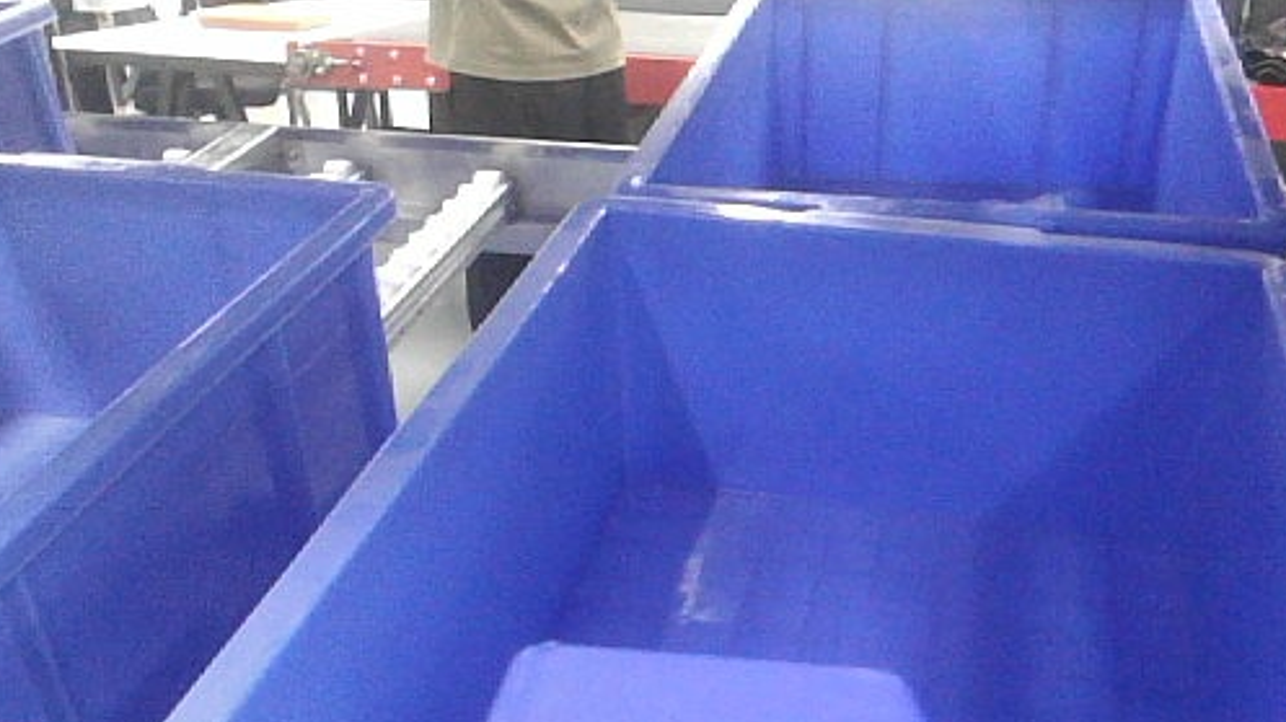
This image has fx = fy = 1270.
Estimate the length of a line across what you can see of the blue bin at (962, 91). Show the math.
Real size ≈ 35.7 cm
Endpoints: (695, 67), (1259, 119)
Apparent size = √((1259 − 695)² + (119 − 67)²) = 566 px
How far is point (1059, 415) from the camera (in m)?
0.674
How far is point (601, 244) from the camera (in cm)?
66.0
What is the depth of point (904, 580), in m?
0.680
